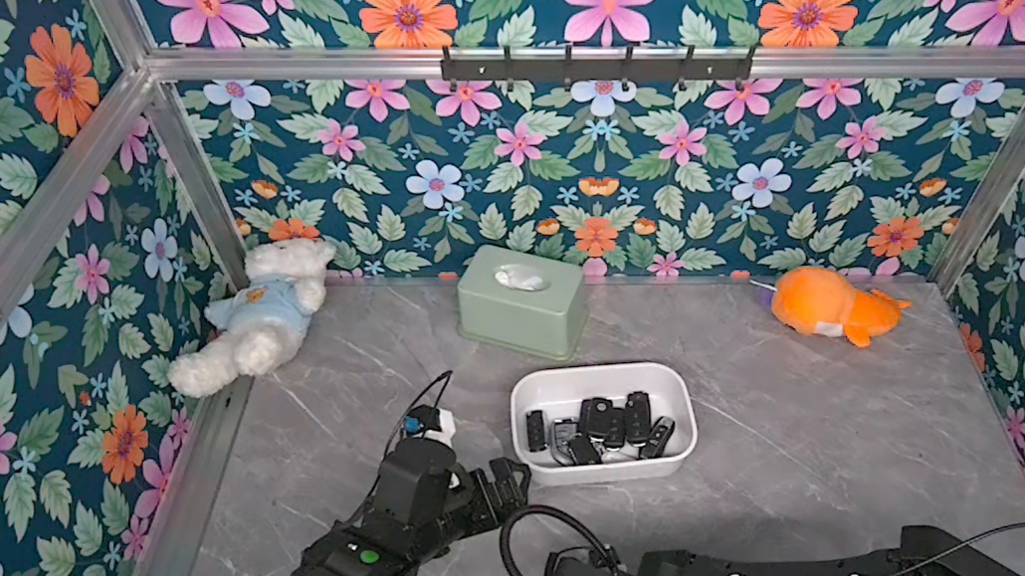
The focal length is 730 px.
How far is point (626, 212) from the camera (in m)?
1.159
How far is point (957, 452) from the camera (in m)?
1.018
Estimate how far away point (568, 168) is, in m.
1.100
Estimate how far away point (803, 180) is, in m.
1.112
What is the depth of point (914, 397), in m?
1.083
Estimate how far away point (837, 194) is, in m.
1.135
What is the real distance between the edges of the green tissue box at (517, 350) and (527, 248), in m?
0.157
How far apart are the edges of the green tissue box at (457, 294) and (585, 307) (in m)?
0.194
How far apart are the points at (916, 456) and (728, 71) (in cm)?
58.6
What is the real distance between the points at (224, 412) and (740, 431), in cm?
76.3
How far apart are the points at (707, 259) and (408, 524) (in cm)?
76.2
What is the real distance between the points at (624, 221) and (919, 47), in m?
0.466
